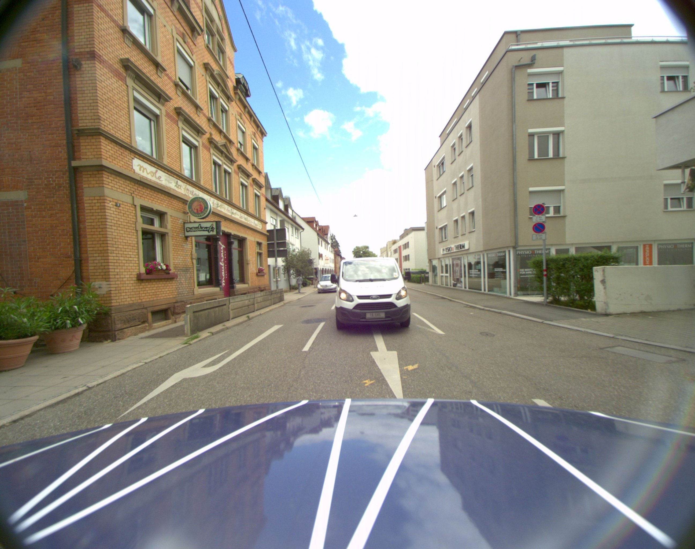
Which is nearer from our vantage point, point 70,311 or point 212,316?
point 70,311

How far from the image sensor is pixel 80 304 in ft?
18.1

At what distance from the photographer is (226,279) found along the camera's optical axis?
11915 mm

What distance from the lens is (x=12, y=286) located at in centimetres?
608

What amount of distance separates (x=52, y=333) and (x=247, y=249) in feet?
30.9

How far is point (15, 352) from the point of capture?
4367 millimetres

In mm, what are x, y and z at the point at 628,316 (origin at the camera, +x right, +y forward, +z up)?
(7822, 6817, -1103)

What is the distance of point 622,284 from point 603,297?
1.93ft

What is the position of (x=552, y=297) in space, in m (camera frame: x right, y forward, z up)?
(7.68, 9.20, -0.77)

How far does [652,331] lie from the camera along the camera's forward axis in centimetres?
575

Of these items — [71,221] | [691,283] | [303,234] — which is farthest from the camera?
[303,234]

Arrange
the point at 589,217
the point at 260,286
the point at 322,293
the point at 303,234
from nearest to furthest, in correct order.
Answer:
1. the point at 589,217
2. the point at 260,286
3. the point at 322,293
4. the point at 303,234

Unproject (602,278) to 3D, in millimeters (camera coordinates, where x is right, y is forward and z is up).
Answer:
(7224, 6939, -47)

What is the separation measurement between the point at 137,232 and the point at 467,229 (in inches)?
660

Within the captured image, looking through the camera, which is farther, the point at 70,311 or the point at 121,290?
the point at 121,290

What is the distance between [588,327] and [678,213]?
11116 mm

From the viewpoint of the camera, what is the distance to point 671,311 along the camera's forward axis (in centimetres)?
681

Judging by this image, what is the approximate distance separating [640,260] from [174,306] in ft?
66.1

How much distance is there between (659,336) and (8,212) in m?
15.6

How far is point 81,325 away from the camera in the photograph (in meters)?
5.29

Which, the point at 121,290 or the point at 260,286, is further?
the point at 260,286

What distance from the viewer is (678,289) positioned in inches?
270

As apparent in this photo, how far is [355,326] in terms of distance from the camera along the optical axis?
5682mm
